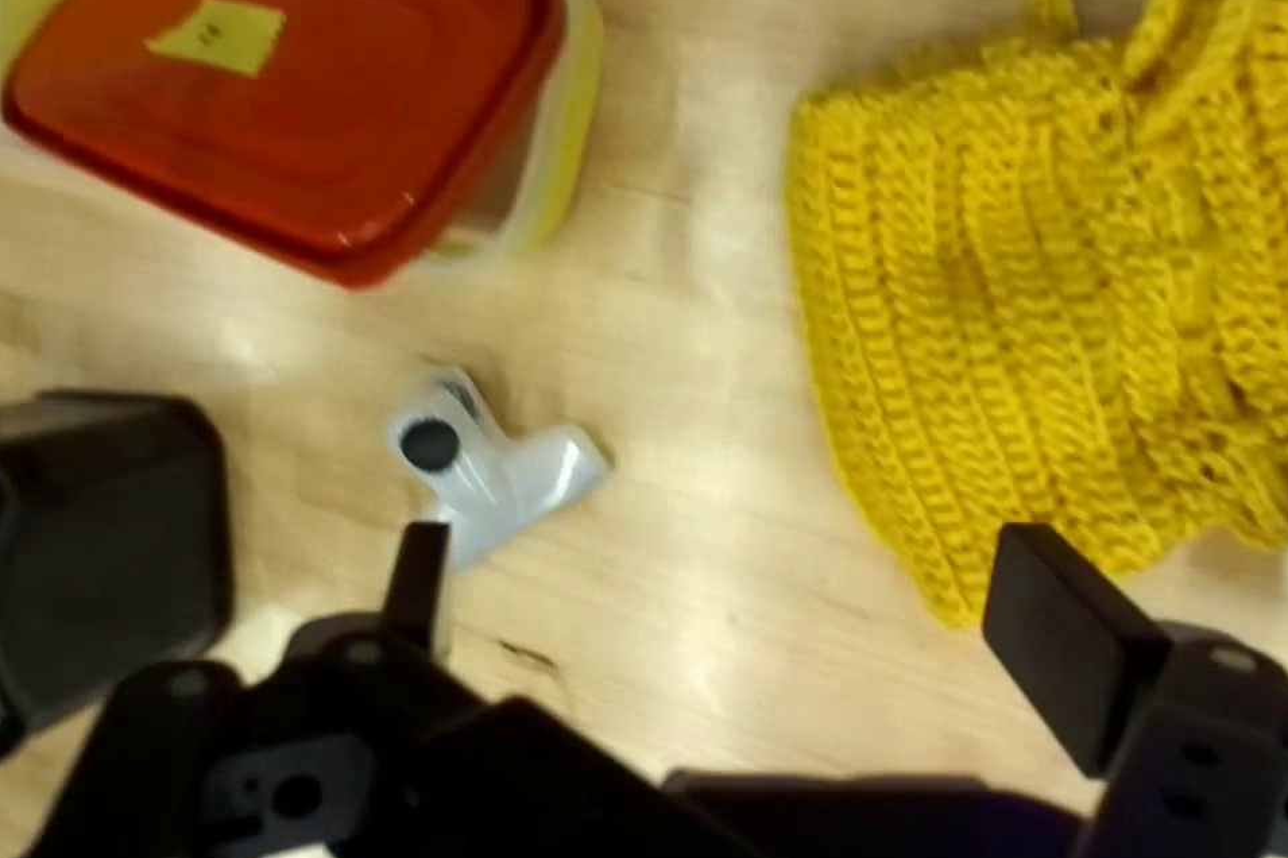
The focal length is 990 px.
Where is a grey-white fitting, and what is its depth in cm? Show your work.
Pixel: (505, 474)
Edge pixels: (438, 368), (535, 524)
Span in the image = √((535 - 438)² + (524 - 368)²) = 184 px
Actual span ≈ 7.4 cm
Depth = focal length × actual span / span in the image = 990 × 7.4 / 184 = 39.8 cm
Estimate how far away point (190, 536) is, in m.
0.436
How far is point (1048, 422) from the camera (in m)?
0.295
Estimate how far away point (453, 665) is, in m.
0.433
